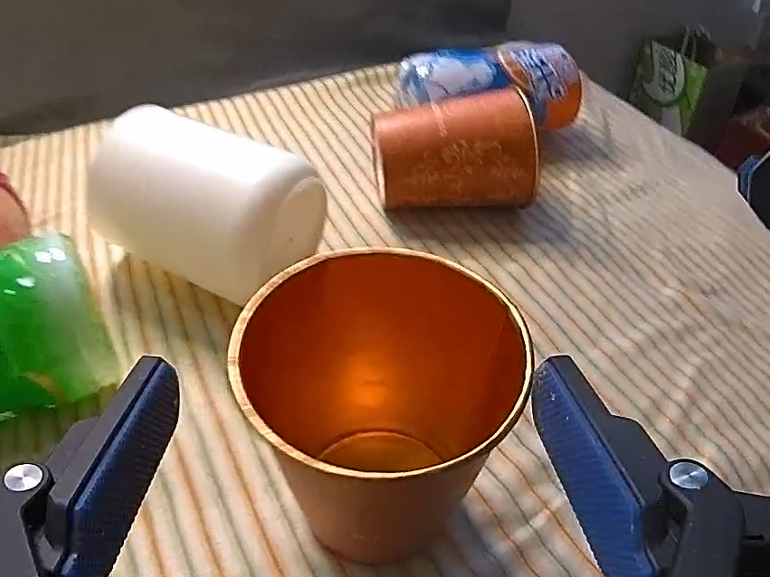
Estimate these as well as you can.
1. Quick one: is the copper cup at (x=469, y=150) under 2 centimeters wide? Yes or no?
no
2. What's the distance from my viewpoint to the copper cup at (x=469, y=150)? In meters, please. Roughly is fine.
0.28 meters
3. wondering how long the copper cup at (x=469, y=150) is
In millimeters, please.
85 millimeters
